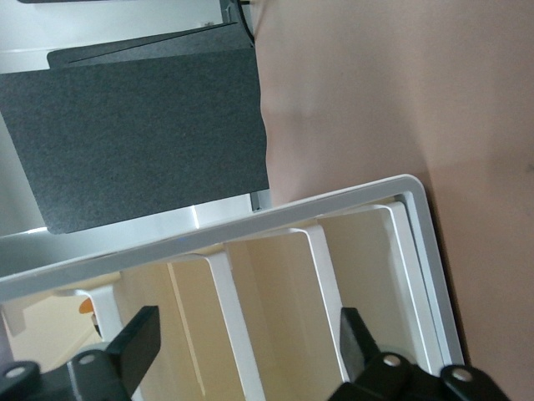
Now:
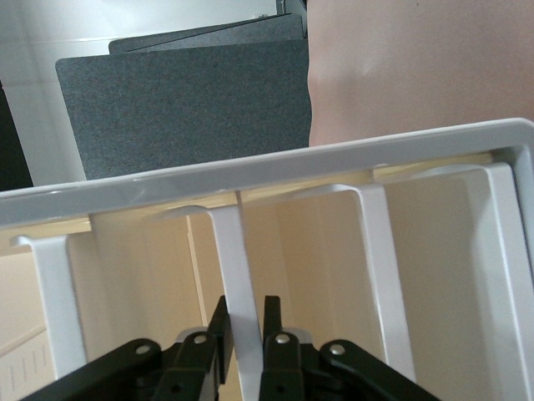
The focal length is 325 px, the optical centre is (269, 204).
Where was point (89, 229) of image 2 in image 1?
[119, 277]
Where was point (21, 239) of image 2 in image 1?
[78, 291]
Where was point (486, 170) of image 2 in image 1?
[388, 208]
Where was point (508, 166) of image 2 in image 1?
[402, 204]
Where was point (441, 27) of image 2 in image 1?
[358, 96]
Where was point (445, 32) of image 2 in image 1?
[361, 100]
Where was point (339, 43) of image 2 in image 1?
[285, 85]
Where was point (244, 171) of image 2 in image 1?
[230, 229]
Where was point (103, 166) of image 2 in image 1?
[52, 185]
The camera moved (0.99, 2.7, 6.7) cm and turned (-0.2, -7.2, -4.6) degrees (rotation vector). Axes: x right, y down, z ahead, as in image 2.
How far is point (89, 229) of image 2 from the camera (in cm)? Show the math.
Same point in image 1: (119, 277)
Lens distortion: small
Without the rotation = (119, 277) rotated by (0.2, 7.2, 4.6) degrees = (161, 262)
Parallax in x = 161 − 89 = 72 px
Pixels from centre = 161 − 269 = -108 px
Depth = (focal length × move right − pixels from centre × move ahead) / parallax = (325 × 0.99 − (-108) × 6.7) / 72 = (321.75 − (-723.6)) / 72 = 1045.35 / 72 = 14.5 cm
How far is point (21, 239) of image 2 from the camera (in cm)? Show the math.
Same point in image 1: (78, 291)
Lens distortion: small
Without the rotation = (78, 291) rotated by (0.2, 7.2, 4.6) degrees = (124, 271)
Parallax in x = 124 − 21 = 103 px
Pixels from centre = 124 − 269 = -145 px
Depth = (focal length × move right − pixels from centre × move ahead) / parallax = (325 × 0.99 − (-145) × 6.7) / 103 = (321.75 − (-971.5)) / 103 = 1293.25 / 103 = 12.6 cm
